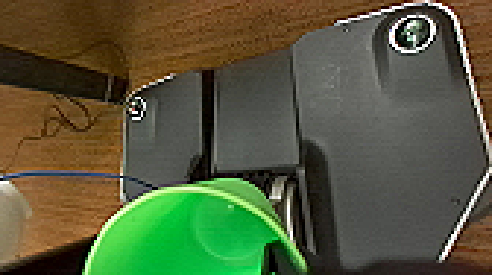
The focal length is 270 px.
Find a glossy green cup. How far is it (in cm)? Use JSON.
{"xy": [194, 238], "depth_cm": 17.2}
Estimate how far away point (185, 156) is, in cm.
53.2
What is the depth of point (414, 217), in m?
0.341
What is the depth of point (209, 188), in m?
0.120
